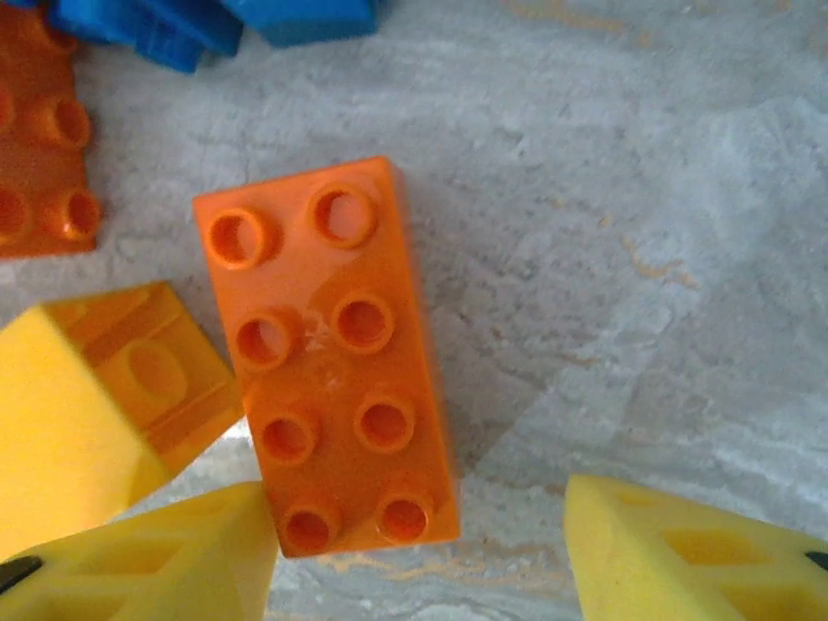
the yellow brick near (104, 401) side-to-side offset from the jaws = Left: 5 cm.
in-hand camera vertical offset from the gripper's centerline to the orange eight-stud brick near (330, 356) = Up: 3 cm.
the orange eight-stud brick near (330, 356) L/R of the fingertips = Left.
